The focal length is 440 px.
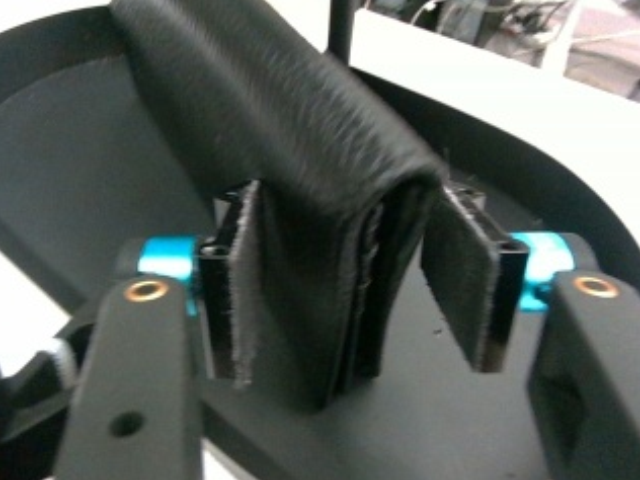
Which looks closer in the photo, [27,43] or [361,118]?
[361,118]

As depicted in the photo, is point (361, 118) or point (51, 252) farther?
point (51, 252)

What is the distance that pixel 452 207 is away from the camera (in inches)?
3.62

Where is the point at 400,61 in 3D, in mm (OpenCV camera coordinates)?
(50, -112, 278)

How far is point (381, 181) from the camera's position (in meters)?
0.084

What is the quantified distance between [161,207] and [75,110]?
0.282ft

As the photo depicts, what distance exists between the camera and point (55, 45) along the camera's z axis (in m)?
0.227

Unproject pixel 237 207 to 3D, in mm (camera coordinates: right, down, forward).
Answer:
(-18, -7, 96)

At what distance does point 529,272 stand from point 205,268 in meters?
0.061

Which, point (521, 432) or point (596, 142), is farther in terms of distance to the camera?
point (596, 142)

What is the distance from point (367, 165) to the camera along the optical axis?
0.087 meters

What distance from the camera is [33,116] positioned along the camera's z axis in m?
0.213

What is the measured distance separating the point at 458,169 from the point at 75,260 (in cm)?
16.2

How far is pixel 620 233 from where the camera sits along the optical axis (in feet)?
0.484

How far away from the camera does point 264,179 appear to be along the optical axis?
108 mm

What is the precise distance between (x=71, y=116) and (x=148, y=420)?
8.37 inches

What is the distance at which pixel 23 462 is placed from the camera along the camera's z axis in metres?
0.059

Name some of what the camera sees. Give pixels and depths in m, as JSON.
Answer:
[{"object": "tray", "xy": [11, 171], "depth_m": 0.191}, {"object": "wallet", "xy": [306, 181], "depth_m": 0.095}]
